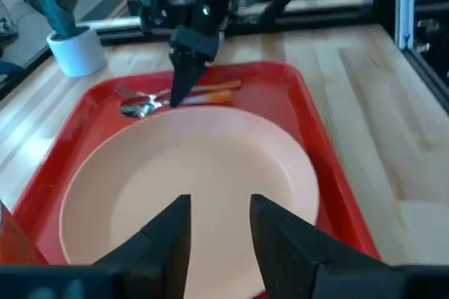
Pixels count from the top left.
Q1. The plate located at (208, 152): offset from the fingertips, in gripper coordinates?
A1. Right 0.003 meters, down 0.059 meters, forward 0.246 meters

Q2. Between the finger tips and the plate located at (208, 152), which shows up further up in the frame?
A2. The plate located at (208, 152)

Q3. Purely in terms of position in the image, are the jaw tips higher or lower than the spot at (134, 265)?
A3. Higher

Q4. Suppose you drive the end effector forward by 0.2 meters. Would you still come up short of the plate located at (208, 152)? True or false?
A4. True

